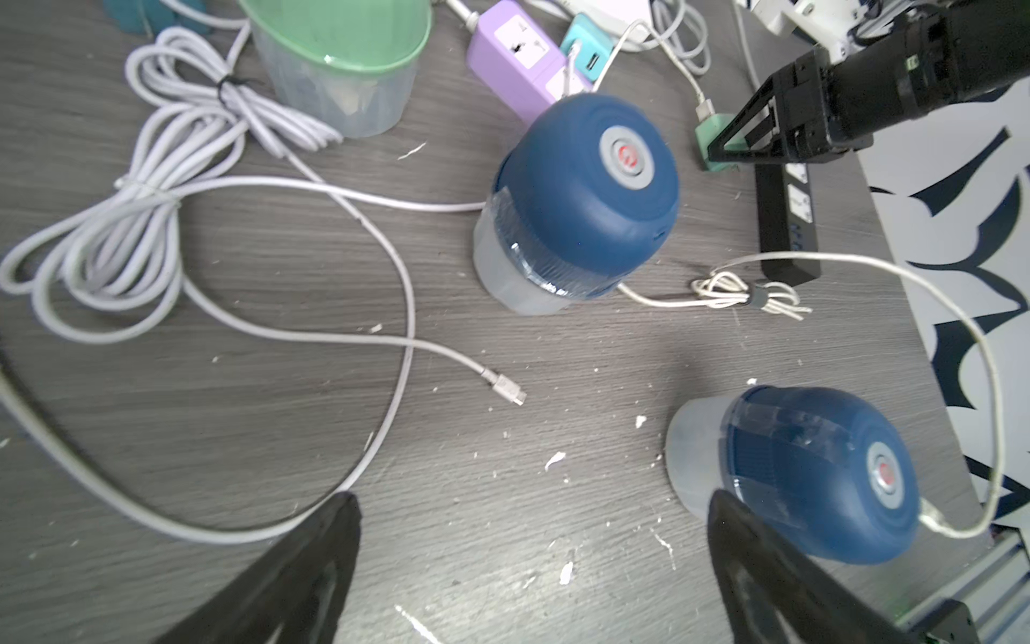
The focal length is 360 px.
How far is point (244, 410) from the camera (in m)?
0.172
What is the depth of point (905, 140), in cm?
56.7
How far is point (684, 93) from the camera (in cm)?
40.4
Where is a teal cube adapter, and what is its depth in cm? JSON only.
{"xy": [585, 32], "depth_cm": 29.6}
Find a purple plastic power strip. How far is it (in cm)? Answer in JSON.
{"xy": [516, 59], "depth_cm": 26.2}
